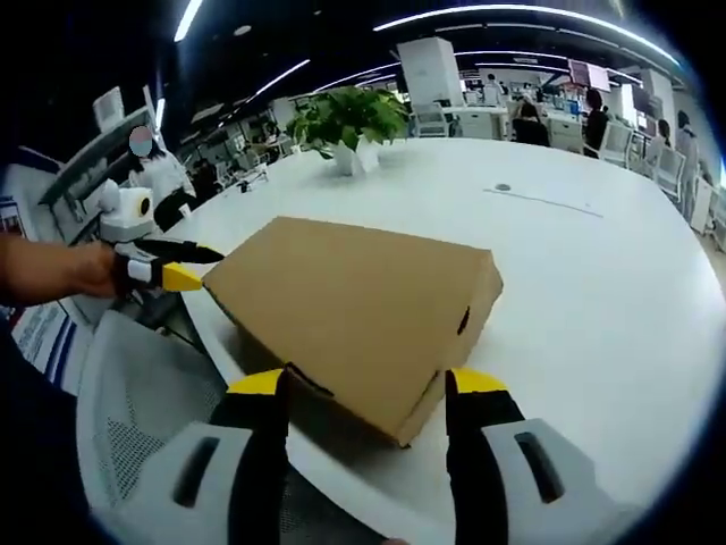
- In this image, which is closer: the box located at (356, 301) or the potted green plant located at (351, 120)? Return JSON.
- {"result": "box"}
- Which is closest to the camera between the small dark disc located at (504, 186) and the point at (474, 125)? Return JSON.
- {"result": "small dark disc located at (504, 186)"}
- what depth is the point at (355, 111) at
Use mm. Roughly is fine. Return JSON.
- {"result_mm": 577}
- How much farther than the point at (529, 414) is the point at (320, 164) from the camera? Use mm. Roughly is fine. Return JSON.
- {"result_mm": 921}
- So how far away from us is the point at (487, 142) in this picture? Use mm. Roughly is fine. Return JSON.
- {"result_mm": 816}
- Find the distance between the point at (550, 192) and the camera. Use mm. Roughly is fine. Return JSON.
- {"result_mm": 400}
